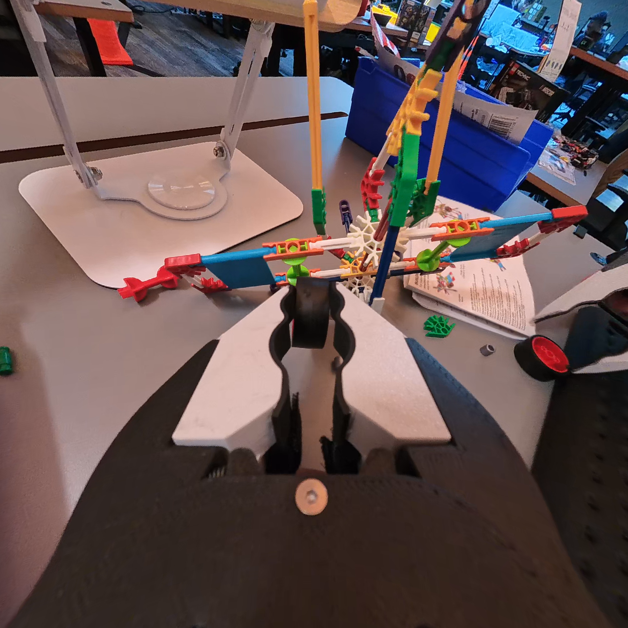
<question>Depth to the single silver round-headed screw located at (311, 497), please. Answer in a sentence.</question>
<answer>Measured from the camera, the single silver round-headed screw located at (311, 497) is 0.05m away.</answer>
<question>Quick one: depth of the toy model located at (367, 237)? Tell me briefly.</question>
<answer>The depth of the toy model located at (367, 237) is 0.17m.</answer>
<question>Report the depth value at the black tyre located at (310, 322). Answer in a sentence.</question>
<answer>The z-distance from the camera to the black tyre located at (310, 322) is 0.14m.</answer>
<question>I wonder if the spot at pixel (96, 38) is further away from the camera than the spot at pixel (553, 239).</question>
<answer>yes</answer>
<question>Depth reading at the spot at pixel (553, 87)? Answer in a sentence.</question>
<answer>The spot at pixel (553, 87) has a depth from the camera of 1.17m.</answer>
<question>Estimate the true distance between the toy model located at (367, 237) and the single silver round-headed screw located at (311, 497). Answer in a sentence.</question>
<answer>The actual distance between the toy model located at (367, 237) and the single silver round-headed screw located at (311, 497) is close to 0.15m.</answer>
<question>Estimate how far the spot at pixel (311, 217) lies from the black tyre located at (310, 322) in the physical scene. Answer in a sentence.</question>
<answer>A string stretched from the black tyre located at (310, 322) to the spot at pixel (311, 217) would measure 0.21m.</answer>
